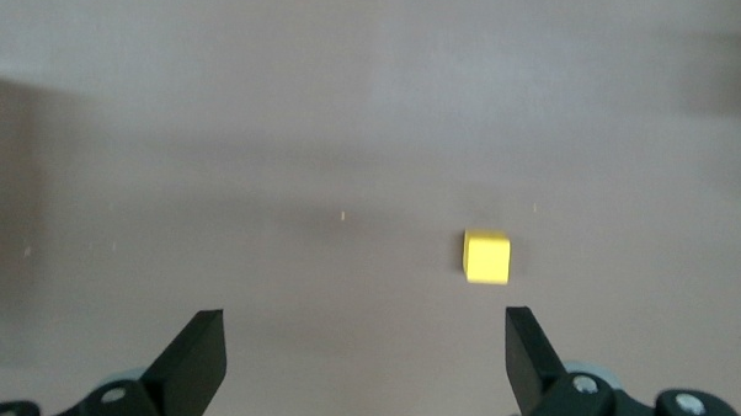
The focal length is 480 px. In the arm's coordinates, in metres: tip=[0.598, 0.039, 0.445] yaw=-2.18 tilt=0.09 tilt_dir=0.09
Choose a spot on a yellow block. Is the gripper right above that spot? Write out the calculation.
Yellow block: at (488, 246)
Spot straight below the gripper: (406, 174)
Offset right in the image ≈ 0.097 m
Offset up in the image ≈ -0.083 m
Image right, in the arm's axes = (cos(yaw), sin(yaw)) = (cos(-2.18), sin(-2.18)) = (-0.572, -0.820)
Image up, in the arm's axes = (-sin(yaw), cos(yaw)) = (0.820, -0.572)
Move = offset right × image right + offset up × image up = 0.097 × (-0.572, -0.820) + (-0.083) × (0.820, -0.572) = (-0.124, -0.032) m
New position = tip + move = (0.598, 0.039) + (-0.124, -0.032) = (0.474, 0.007) m
Distance to move = √((-0.124)² + (-0.032)²) = 0.128 m
Lined up (within 0.02 m)? 0.128 ≥ 0.02, so no
